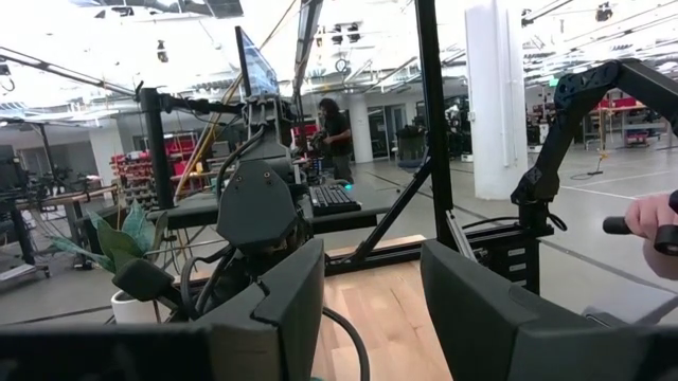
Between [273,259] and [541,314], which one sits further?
[273,259]

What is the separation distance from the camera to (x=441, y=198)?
2.586 ft

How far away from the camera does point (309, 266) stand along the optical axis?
84 millimetres

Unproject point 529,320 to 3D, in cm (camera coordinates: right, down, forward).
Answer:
(3.2, 2.2, 5.9)

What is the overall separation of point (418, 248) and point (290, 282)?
26.01 inches

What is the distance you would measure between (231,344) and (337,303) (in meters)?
0.547

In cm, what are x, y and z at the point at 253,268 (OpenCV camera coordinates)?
(-7.0, 5.9, 27.1)

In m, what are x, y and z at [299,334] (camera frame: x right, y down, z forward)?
(-0.009, 0.029, 0.071)

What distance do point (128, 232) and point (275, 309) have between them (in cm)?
68.2

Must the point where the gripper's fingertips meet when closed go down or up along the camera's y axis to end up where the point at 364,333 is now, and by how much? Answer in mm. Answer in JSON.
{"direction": "down", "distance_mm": 176}

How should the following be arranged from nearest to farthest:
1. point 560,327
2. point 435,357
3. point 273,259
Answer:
1. point 560,327
2. point 273,259
3. point 435,357

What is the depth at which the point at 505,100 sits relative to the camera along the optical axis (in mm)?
3297

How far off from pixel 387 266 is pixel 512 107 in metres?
3.235

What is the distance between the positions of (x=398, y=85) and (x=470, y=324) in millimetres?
5205

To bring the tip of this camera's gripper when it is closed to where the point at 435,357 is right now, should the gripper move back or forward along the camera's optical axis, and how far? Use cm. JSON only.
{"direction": "forward", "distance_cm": 30.6}

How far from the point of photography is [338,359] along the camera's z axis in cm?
43.9

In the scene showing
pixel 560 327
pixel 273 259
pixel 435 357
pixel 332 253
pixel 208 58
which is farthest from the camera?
pixel 208 58

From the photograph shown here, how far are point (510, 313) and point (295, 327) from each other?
40 millimetres

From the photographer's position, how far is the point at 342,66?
4.837 m

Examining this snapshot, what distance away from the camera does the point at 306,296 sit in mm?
77

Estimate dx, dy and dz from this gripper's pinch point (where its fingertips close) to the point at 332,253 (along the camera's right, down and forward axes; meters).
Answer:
(-0.031, 0.109, 0.630)

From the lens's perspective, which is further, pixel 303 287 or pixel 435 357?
pixel 435 357

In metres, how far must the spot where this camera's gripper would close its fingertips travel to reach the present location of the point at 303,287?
0.040

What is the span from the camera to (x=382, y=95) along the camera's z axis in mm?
4999

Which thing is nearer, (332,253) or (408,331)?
(408,331)

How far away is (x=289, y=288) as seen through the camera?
7.2 centimetres

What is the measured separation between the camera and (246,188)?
10.40 inches
